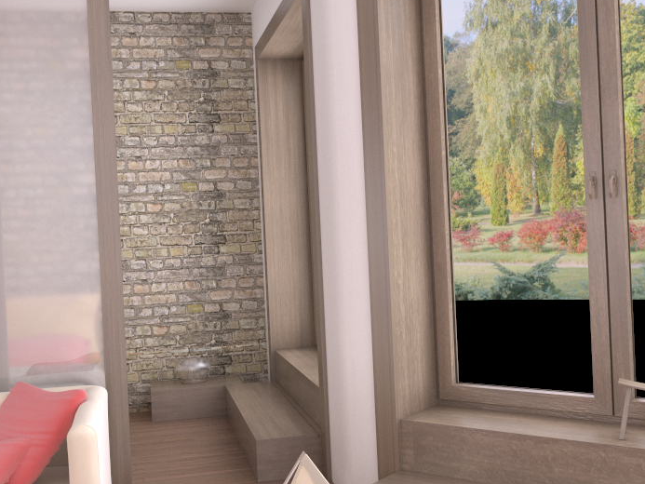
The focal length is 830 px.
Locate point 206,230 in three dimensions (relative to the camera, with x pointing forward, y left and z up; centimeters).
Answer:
(680, 96, 10)

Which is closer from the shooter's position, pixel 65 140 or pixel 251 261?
pixel 65 140

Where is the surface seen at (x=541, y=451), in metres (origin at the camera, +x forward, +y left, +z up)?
(3.51, -0.93, -0.89)

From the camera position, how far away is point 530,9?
12.6ft

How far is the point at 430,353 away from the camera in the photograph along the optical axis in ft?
13.7

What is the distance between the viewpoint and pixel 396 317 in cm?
394

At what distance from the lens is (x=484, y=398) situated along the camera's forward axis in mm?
4043

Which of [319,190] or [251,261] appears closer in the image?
[319,190]

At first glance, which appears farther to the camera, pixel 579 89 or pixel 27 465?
pixel 579 89

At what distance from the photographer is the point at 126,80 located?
6656mm

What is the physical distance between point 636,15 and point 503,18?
62 cm

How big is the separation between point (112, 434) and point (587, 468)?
2.14 meters

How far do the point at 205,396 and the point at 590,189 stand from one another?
3.71 metres

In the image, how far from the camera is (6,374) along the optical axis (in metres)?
3.79

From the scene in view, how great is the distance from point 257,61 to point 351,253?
113 inches

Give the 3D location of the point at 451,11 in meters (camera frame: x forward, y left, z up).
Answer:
(4.09, -0.64, 1.14)

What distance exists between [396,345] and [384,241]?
50cm

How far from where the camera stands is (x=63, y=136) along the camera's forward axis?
151 inches

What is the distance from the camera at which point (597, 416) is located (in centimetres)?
373

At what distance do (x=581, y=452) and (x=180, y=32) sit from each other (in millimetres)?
4780

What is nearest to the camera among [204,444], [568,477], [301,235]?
[568,477]

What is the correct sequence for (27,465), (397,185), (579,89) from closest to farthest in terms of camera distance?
(27,465)
(579,89)
(397,185)

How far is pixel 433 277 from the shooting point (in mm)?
4216
